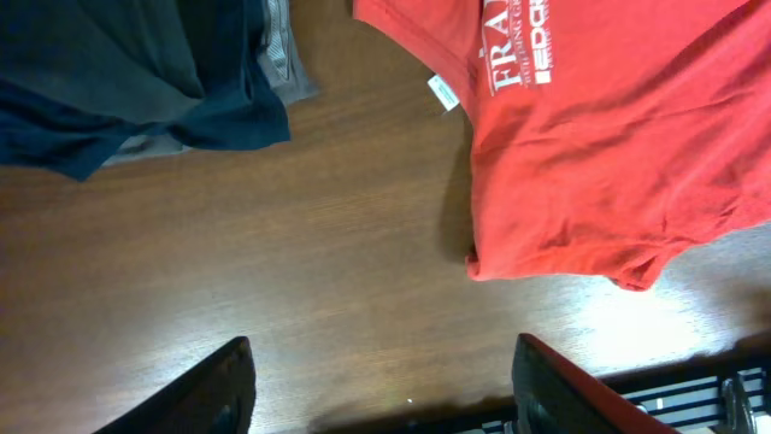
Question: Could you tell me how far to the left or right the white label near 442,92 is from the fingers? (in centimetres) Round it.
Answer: About 5 cm right.

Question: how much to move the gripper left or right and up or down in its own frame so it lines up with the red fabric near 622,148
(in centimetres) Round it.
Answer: Go 23 cm right and 3 cm down.

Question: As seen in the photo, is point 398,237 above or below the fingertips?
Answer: In the photo, point 398,237 is above the fingertips.

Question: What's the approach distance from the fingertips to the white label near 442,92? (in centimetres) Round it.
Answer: Close to 31 cm.

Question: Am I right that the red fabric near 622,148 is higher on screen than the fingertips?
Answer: Yes.

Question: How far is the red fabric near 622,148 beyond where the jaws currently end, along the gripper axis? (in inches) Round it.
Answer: About 12 in, forward only.

